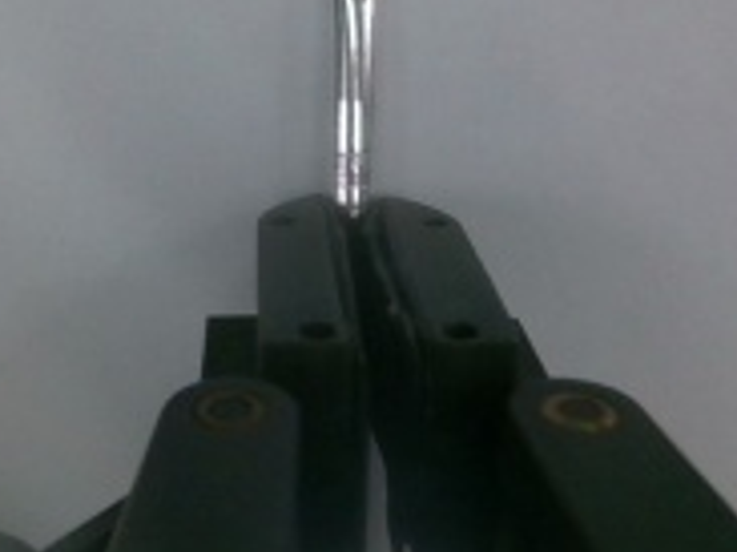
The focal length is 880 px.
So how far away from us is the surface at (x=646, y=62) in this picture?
4.2 in

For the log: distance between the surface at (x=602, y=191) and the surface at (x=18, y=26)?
2.9 in

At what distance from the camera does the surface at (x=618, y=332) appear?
4.5 in

